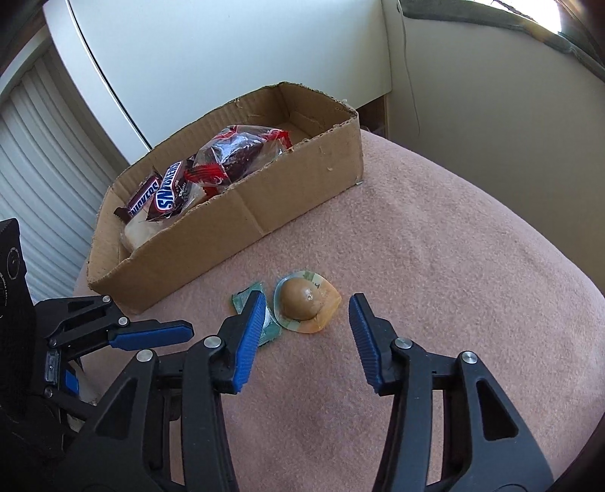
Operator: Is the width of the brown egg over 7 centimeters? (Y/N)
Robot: N.
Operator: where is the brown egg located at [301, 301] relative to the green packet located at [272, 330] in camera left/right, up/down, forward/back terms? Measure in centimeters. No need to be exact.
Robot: Right by 2 centimeters, up by 2 centimeters and back by 0 centimeters.
